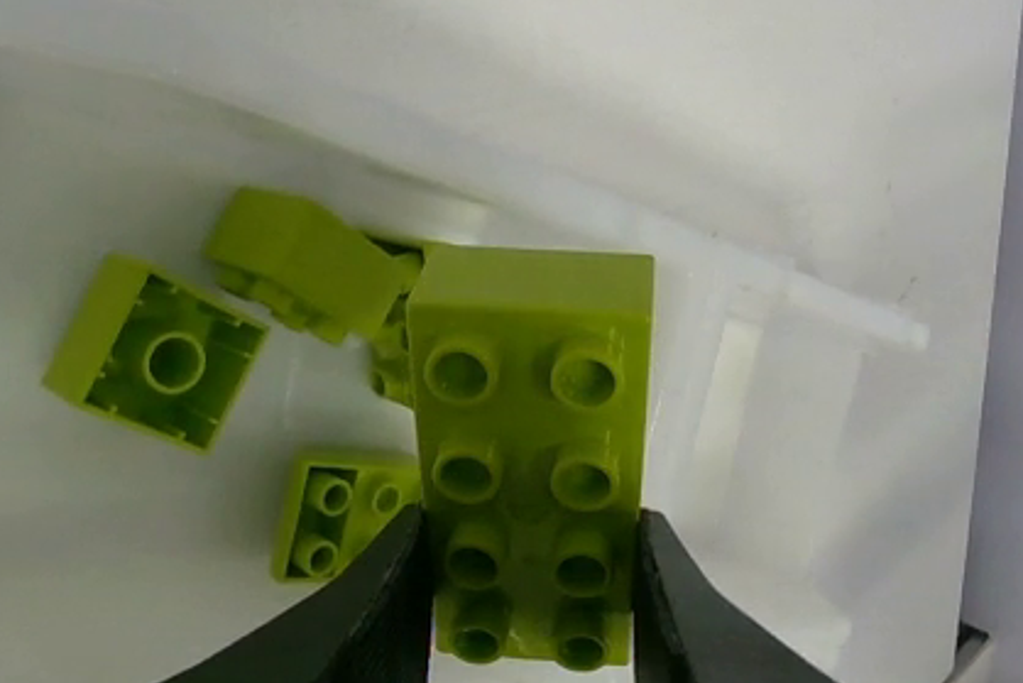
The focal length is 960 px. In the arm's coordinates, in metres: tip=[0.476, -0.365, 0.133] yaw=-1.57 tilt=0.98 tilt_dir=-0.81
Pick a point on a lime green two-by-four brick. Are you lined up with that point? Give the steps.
Lime green two-by-four brick: at (280, 248)
Spot straight below the gripper: (536, 521)
Gap right in the image ≈ 0.008 m (as if seen from straight overhead; perspective puts the point's pixel left of the landing spot)
Gap up in the image ≈ 0.035 m
Image right, in the arm's axes = (cos(yaw), sin(yaw)) = (cos(-1.57), sin(-1.57)) = (0.001, -1.000)
Image up, in the arm's axes = (-sin(yaw), cos(yaw)) = (1.000, 0.001)
Move = gap right * image right + gap up * image up = 0.008 * (0.001, -1.000) + 0.035 * (1.000, 0.001) = (0.035, -0.008) m
Target = tip + move = (0.476, -0.365) + (0.035, -0.008) = (0.511, -0.373) m
Length of the move = sqrt(0.035^2 + (-0.008)^2) = 0.036 m
Lined up (within 0.02 m)? 0.036 >= 0.02, so no
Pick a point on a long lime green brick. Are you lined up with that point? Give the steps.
Long lime green brick: at (524, 339)
Spot straight below the gripper: (536, 521)
Gap right in the image ≈ -0.018 m
Gap up in the image ≈ 0.034 m
Image right, in the arm's axes = (cos(yaw), sin(yaw)) = (cos(-1.57), sin(-1.57)) = (0.001, -1.000)
Image up, in the arm's axes = (-sin(yaw), cos(yaw)) = (1.000, 0.001)
Move = gap right * image right + gap up * image up = -0.018 * (0.001, -1.000) + 0.034 * (1.000, 0.001) = (0.034, 0.018) m
Target = tip + move = (0.476, -0.365) + (0.034, 0.018) = (0.510, -0.347) m
Length of the move = sqrt(0.034^2 + 0.018^2) = 0.038 m
Lined up (within 0.02 m)? 0.038 >= 0.02, so no
